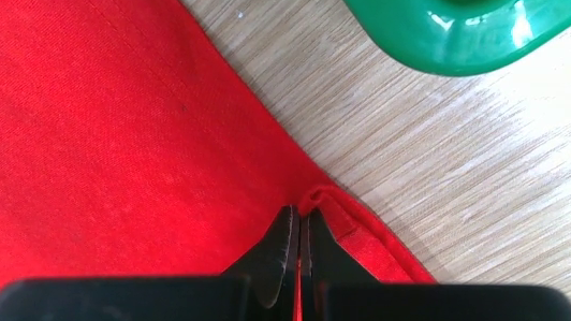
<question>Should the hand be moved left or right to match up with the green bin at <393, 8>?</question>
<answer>Going by the photo, right.</answer>
